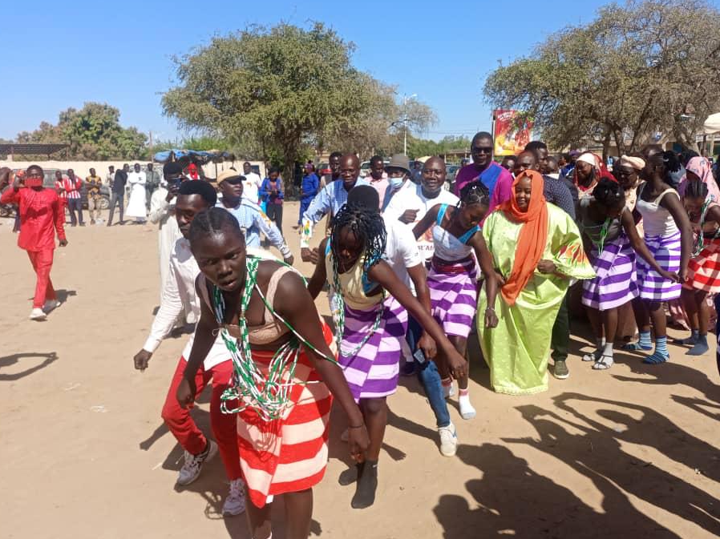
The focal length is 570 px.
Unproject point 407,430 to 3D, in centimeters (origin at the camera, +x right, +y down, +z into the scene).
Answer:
(36, 122, 434)

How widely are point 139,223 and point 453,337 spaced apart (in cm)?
1700

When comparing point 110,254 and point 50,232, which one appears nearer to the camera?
point 50,232

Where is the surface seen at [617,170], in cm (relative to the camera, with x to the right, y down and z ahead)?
(244, -93, 538)

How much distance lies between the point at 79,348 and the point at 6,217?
57.5 feet

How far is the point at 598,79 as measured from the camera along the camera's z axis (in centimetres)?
2111

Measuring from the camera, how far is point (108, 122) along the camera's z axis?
55.3 m

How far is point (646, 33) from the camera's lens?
20260 millimetres

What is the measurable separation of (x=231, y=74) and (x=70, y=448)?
83.3 feet

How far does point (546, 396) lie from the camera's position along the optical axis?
4.88m

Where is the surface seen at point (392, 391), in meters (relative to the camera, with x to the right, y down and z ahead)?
(0.19, 0.71, 3.34)

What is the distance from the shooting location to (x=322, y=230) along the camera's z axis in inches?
714

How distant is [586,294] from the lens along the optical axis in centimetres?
550

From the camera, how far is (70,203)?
18.1 m

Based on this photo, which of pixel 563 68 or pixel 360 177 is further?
pixel 563 68

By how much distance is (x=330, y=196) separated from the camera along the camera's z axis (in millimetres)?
6443

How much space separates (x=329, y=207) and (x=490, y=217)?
7.08 feet

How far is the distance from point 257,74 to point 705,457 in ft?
87.9

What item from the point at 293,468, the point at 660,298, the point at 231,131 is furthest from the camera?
the point at 231,131

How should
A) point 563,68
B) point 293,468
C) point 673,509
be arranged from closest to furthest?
point 293,468 < point 673,509 < point 563,68

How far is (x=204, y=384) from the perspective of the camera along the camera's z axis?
3.31 meters

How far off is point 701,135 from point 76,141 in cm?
5078

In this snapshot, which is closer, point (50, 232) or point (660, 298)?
point (660, 298)
